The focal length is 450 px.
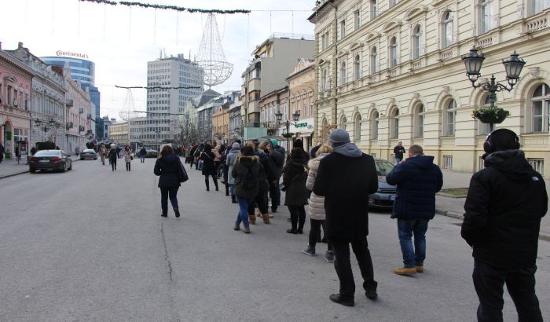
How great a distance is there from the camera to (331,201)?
453cm

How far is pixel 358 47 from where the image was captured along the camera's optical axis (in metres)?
34.1

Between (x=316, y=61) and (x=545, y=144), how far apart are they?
27623 millimetres

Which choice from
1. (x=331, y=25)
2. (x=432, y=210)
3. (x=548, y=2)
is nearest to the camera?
(x=432, y=210)

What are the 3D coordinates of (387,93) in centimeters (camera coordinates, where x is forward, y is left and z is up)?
(3002, -758, 452)

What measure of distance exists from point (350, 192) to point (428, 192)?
1.70 meters

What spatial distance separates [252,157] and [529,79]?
1522 cm

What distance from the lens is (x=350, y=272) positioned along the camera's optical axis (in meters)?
4.55

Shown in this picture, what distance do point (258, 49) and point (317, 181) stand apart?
68.7m

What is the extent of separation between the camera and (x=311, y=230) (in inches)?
269

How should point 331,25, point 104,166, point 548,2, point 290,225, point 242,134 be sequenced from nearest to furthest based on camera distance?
point 290,225
point 548,2
point 104,166
point 331,25
point 242,134

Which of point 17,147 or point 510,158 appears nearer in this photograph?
point 510,158

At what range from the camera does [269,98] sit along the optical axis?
61.2 meters

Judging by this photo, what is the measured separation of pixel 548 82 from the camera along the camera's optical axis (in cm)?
1778

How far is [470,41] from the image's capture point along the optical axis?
21703 millimetres

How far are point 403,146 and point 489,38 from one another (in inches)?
364

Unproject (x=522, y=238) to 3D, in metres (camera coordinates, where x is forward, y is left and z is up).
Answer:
(3.23, -1.79, -0.56)

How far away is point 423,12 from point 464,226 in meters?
25.0

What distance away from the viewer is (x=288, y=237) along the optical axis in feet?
26.8

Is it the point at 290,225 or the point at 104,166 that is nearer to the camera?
the point at 290,225

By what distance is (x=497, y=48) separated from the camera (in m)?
19.9

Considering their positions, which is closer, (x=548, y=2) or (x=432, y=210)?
(x=432, y=210)

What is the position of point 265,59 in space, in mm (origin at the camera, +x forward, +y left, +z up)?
(64625, 1308, 14727)
